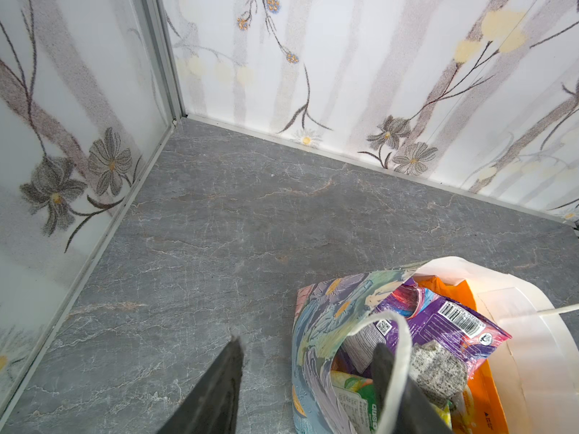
**Point (186, 73) or point (330, 347): which one is nearer the camera?**
Point (330, 347)

**I need to know: is point (218, 288) nearer the camera than point (521, 143) is? True or false?**
True

**Work out how far point (521, 143) is from point (186, 73). I need it in metres. No need to be exact.**
0.75 meters

**What is the distance between the camera and point (321, 67)? I need it in metres. No need to be exact.**
0.46 meters

**What's the z-distance of point (566, 20) from the camera? I need it in metres. No need to be exact.**
0.35 meters

**how far away is point (235, 21) from the camera in this shot
I need it in metres. No need to be exact.**
0.42 meters

**What's the straight distance from point (566, 20) over to point (235, 21)? I need it in metres. No need to be exact.**
0.53 meters

